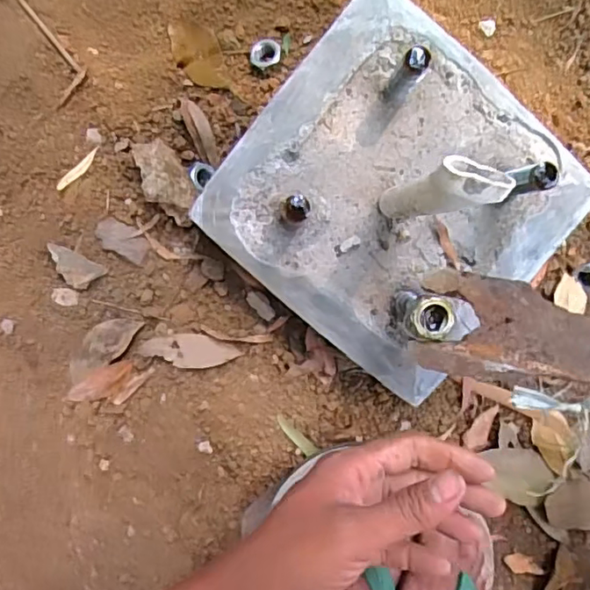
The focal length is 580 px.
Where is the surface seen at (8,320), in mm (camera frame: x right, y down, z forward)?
(-225, 20, 451)

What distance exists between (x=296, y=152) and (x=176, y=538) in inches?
12.06

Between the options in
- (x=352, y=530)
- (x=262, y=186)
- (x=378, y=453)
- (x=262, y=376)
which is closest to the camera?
(x=352, y=530)

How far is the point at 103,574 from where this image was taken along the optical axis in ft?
1.465

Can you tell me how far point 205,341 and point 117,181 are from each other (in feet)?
0.482

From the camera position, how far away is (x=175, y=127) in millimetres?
455

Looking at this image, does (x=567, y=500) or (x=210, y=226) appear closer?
(x=210, y=226)

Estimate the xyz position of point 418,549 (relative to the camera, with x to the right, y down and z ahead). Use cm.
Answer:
(7.3, 15.1, 34.1)

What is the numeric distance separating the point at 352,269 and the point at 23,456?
0.964 feet

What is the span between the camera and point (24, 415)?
447 mm

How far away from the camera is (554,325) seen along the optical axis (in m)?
0.301

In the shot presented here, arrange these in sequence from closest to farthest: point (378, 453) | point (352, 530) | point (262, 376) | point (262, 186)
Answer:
point (352, 530) < point (378, 453) < point (262, 186) < point (262, 376)

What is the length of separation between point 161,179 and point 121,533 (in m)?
0.272

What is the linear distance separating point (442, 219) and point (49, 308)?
303mm

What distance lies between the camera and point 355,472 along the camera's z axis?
30.7 centimetres

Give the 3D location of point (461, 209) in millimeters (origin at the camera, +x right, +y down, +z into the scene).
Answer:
(109, -56, 377)

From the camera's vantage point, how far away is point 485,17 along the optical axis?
17.13 inches

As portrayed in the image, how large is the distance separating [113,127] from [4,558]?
13.67 inches

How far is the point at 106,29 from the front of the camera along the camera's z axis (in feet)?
1.530

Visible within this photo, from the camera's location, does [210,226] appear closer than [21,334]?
Yes

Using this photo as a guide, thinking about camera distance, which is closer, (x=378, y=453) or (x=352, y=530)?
(x=352, y=530)

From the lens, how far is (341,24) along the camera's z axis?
0.366 metres

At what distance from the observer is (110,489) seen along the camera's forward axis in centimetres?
44.2
